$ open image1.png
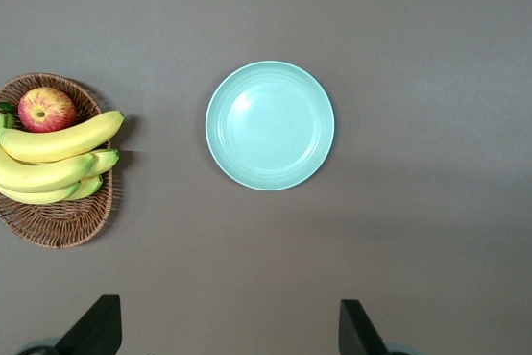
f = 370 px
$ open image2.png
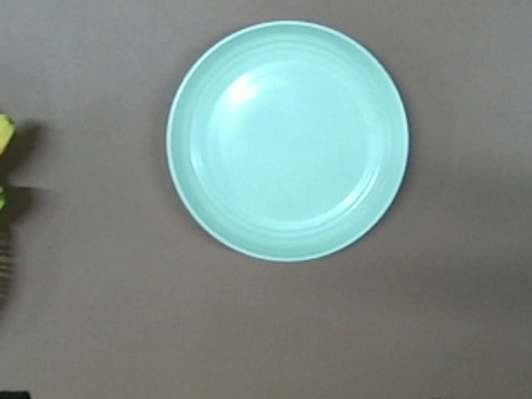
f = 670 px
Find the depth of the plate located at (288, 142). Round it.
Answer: about 57 centimetres
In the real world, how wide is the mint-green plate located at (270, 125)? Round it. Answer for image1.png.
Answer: about 20 centimetres
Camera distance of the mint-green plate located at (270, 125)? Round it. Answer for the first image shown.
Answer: about 59 centimetres
